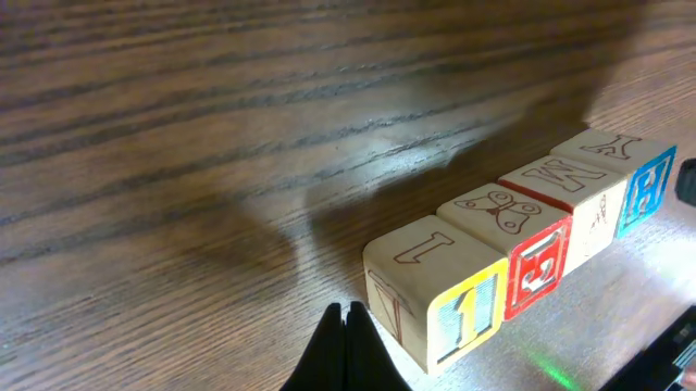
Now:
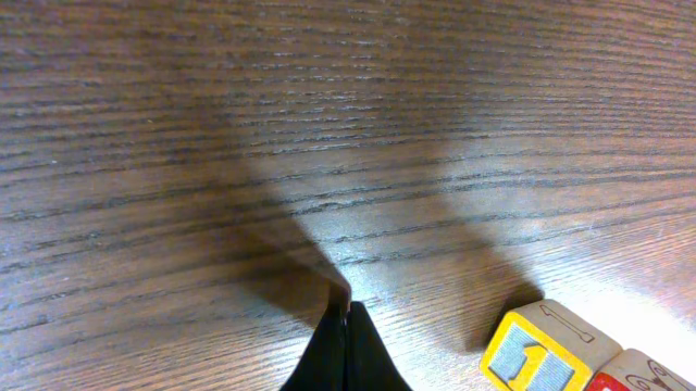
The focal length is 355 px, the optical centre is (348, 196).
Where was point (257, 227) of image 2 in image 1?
moved
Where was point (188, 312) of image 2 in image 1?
out of view
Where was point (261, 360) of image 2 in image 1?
out of view
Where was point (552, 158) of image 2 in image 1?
[286, 59]
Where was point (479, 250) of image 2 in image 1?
[236, 204]
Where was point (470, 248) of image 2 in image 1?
[217, 204]
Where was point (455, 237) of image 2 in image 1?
[176, 195]
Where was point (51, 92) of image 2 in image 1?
out of view
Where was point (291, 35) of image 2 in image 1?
out of view
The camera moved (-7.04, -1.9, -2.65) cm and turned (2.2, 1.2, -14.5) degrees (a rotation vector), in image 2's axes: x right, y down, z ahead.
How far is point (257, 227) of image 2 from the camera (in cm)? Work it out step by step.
In image 1: it moved, so can't triangulate
Depth by eye ≈ 7.5 cm
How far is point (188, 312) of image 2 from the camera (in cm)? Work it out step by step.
In image 1: out of view, so can't triangulate
Depth by eye ≈ 7.7 cm
